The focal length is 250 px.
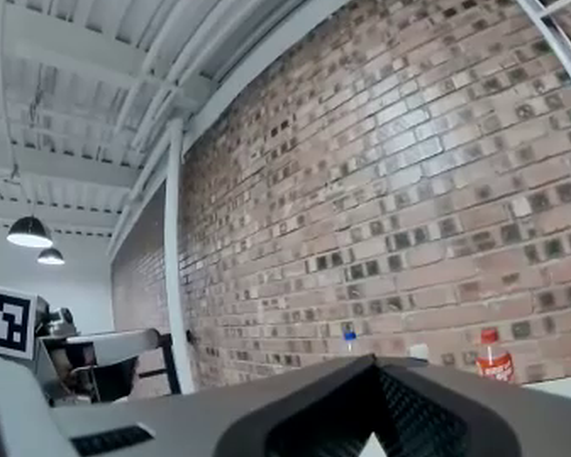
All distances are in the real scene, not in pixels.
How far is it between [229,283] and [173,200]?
0.802 meters

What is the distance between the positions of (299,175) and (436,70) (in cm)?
65.4

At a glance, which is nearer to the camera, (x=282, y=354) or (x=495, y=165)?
(x=495, y=165)

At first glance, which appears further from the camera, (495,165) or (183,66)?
(183,66)

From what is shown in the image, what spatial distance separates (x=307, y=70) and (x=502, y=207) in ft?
3.423

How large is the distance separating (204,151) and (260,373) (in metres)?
1.488

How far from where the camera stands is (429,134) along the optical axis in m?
0.644

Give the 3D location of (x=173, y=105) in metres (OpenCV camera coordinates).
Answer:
(-1.014, -1.036, 2.166)

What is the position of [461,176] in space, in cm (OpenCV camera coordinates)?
(46.1, -14.4, 56.5)

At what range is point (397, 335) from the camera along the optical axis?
2.227 feet

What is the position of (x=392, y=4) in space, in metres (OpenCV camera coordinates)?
(0.361, -0.928, 0.780)

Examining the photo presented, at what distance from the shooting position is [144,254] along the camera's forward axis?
310.7cm

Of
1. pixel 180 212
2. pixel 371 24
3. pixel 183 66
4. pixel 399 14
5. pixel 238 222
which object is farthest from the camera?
pixel 180 212

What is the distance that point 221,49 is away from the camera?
1900mm

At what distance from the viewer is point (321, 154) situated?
98.1 cm

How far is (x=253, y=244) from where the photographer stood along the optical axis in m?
1.278

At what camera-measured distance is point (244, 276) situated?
1319 millimetres

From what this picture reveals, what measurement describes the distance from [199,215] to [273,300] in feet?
3.126

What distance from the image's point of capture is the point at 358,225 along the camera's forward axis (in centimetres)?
81.8

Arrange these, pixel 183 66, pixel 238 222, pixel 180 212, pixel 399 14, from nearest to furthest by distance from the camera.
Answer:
1. pixel 399 14
2. pixel 238 222
3. pixel 183 66
4. pixel 180 212

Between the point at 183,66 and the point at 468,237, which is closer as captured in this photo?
the point at 468,237

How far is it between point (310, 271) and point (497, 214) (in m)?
0.673

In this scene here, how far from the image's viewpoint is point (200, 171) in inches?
73.87
